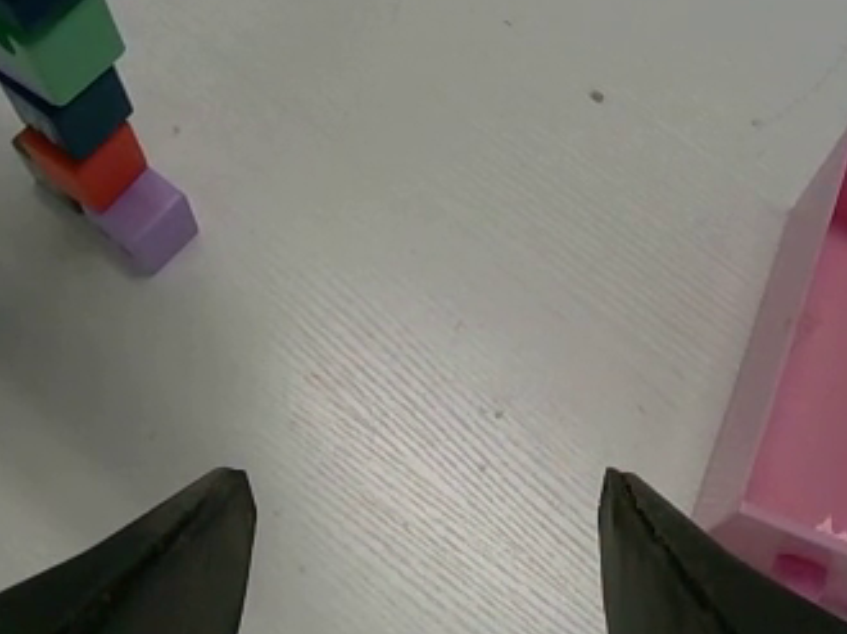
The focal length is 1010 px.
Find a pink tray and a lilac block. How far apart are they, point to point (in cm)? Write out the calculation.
Pink tray: pixel (845, 458), depth ≈ 40.6 cm
Lilac block: pixel (150, 222), depth ≈ 39.3 cm
Offset across the image ≈ 29.2 cm
Depth offset = 40.6 − 39.3 = 1.3 cm
Straight-line distance = √(offset across the image² + depth offset²) = √(29.2² + 1.3²) = 29.2 cm
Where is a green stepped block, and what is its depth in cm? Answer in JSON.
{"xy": [60, 60], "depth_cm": 30.6}
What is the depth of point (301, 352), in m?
0.409
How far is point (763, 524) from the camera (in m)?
0.326
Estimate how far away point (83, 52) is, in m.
0.312
